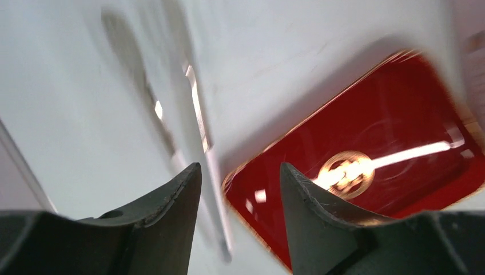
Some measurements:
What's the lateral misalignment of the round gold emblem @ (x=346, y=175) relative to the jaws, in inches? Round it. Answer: right: 5 in
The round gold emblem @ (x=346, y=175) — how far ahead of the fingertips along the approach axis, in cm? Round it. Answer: ~6 cm
